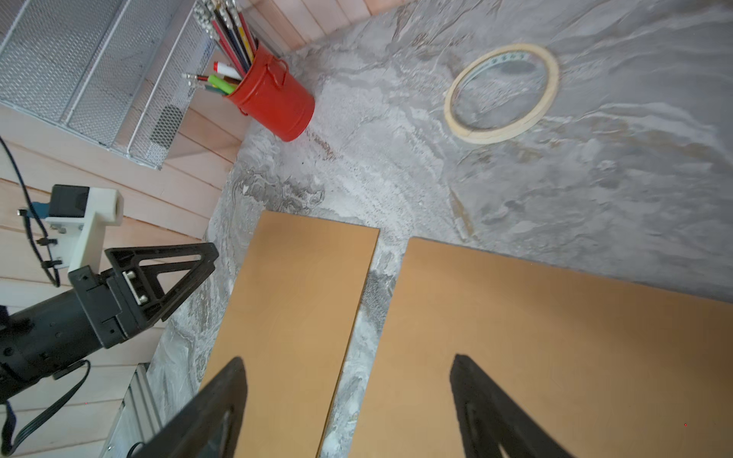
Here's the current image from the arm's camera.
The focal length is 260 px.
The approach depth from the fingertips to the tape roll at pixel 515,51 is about 23.2 cm.
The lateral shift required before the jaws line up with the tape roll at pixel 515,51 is 15.7 cm to the right.
